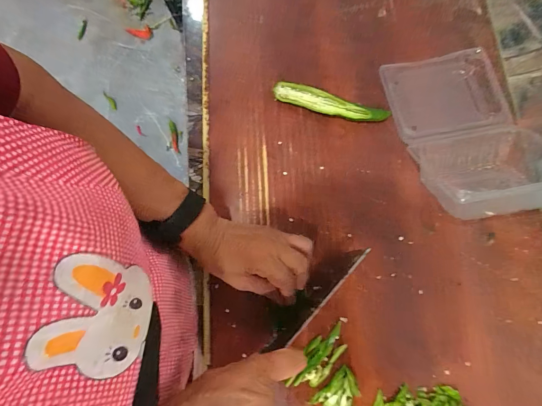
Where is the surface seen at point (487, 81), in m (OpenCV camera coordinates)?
(0.292, -0.164, 0.408)

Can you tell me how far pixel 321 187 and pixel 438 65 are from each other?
9.11 inches

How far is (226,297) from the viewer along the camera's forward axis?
35.4cm

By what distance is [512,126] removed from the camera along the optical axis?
0.361 metres

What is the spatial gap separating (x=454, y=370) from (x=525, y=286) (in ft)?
0.413

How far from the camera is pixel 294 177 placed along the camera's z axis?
0.387 metres

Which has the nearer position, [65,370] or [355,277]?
[65,370]

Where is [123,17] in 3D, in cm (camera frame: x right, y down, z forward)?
(-62.8, -78.9, 128.8)

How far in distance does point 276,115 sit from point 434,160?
0.678ft

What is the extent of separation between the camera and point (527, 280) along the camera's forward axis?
34.3 centimetres

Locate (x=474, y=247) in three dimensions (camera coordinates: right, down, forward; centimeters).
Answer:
(23.8, 5.2, 35.3)

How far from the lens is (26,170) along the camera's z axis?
0.158 meters

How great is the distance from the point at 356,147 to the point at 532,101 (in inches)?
9.91

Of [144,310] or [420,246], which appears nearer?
[144,310]

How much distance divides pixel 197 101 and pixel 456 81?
1.156 feet

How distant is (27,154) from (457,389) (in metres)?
0.424

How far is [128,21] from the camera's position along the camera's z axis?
1.284 metres

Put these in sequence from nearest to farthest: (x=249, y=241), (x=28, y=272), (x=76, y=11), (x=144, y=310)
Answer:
(x=28, y=272), (x=144, y=310), (x=249, y=241), (x=76, y=11)

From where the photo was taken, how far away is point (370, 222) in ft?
1.203

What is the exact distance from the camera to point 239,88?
0.418 metres

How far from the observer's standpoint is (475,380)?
1.049ft

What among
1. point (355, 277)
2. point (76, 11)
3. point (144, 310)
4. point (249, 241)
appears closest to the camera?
point (144, 310)
